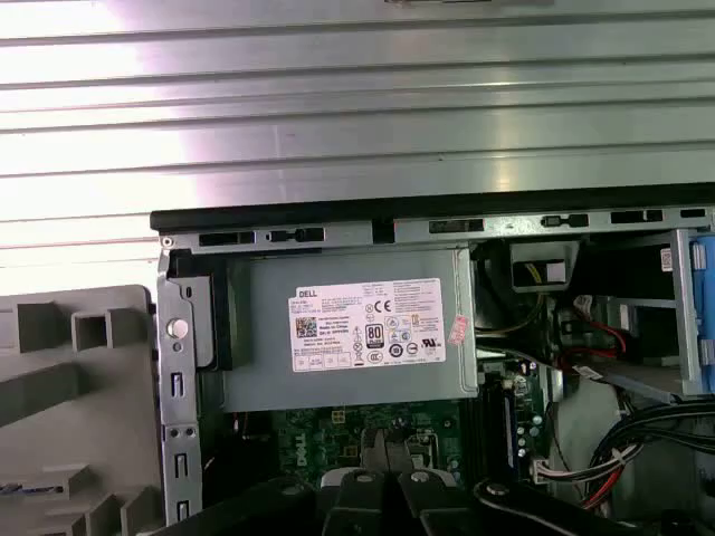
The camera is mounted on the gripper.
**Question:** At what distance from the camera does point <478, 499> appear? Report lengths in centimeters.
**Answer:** Around 10.0 cm.

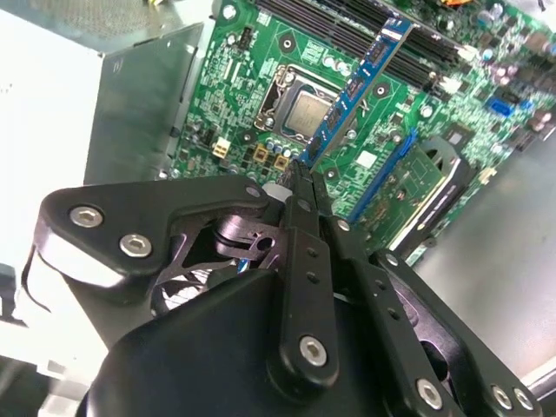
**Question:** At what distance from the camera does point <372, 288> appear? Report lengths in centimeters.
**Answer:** Around 9.3 cm.

